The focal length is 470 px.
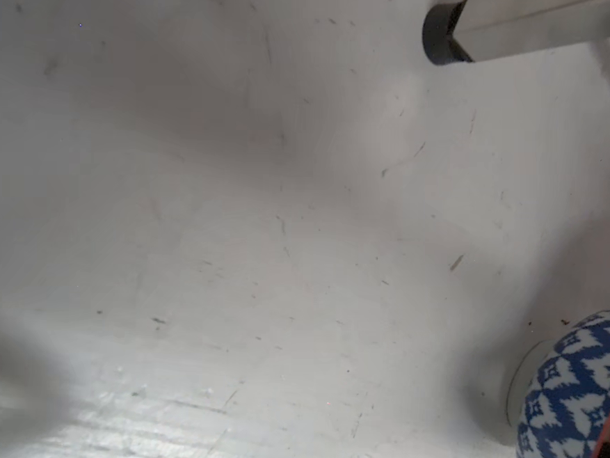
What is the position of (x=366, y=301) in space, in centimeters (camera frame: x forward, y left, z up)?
(15.5, -2.1, -2.3)

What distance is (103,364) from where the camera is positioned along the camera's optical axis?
116mm

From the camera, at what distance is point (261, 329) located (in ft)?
0.45

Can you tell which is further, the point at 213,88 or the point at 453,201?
the point at 453,201

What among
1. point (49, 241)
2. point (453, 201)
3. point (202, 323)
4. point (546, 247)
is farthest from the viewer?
point (546, 247)

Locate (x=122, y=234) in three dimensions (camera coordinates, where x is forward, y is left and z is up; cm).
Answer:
(11.3, 4.2, -0.2)

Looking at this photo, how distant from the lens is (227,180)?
12.4cm

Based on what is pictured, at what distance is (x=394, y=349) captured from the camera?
0.17 metres

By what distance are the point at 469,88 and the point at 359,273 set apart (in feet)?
0.23

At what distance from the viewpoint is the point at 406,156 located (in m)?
0.15

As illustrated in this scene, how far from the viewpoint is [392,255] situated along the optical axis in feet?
0.52

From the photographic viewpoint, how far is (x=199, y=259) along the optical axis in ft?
0.41

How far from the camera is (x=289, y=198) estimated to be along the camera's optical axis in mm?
133

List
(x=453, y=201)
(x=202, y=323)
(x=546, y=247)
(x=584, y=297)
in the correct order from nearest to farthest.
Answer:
(x=202, y=323) < (x=453, y=201) < (x=546, y=247) < (x=584, y=297)

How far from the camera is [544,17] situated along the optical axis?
116 millimetres

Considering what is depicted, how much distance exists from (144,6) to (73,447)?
0.10 meters

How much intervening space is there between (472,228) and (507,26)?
0.07m

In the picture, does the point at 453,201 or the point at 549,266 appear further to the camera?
the point at 549,266

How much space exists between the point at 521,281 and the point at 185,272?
0.15 metres

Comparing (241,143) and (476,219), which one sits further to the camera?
(476,219)

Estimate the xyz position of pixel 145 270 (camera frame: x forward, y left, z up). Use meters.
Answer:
(0.117, 0.039, -0.010)

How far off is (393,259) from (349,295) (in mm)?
20

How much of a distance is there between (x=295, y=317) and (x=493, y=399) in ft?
0.41
